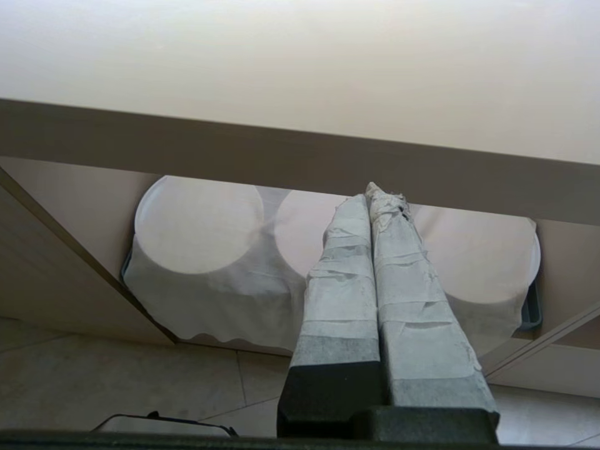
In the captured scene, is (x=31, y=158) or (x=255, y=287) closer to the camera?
(x=31, y=158)

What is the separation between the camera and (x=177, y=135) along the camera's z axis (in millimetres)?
365

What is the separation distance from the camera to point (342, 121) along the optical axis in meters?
0.333

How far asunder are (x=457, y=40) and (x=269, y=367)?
37.07 inches

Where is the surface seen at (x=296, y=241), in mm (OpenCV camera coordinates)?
(-6, 31, 745)

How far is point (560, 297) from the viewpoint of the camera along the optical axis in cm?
63.7

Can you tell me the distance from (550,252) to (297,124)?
1.927 ft

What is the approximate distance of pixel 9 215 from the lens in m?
0.564

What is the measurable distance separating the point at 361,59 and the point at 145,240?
54.6cm

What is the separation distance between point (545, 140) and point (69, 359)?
4.107 ft

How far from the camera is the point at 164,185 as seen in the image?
2.692 feet

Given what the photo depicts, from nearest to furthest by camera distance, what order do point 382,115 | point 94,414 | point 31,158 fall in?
point 382,115, point 31,158, point 94,414

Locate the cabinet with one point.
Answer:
[59, 187]

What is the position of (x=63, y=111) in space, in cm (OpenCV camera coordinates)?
(-20.1, -9.7, 35.7)

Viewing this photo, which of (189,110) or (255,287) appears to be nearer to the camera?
(189,110)

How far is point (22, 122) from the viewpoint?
1.262 feet

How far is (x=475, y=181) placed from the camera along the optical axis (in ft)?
1.149

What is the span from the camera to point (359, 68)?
0.370m
